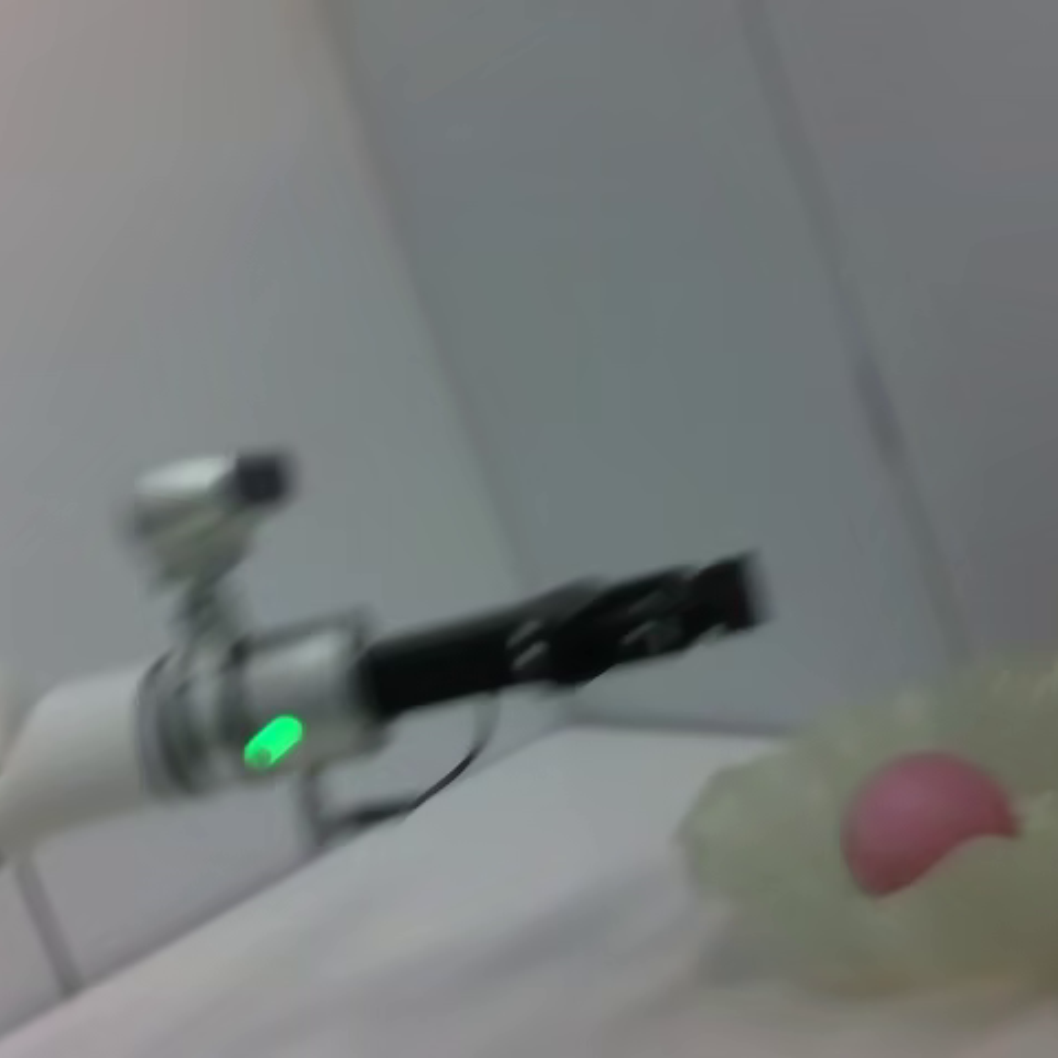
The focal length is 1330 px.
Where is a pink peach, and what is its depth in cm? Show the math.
Pixel: (924, 823)
Edges: (843, 851), (991, 779)
Span in pixels = √((991 − 843)² + (851 − 779)²) = 165 px
Real span ≈ 6.6 cm
Depth = focal length × real span / span in pixels = 1330 × 6.6 / 165 = 53.2 cm
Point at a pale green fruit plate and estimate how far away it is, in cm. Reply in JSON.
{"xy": [792, 871], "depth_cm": 53.8}
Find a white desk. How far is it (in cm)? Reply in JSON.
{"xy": [439, 929], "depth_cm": 70.7}
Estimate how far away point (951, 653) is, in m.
0.677
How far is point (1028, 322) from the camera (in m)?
0.571
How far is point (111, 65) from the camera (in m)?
0.888
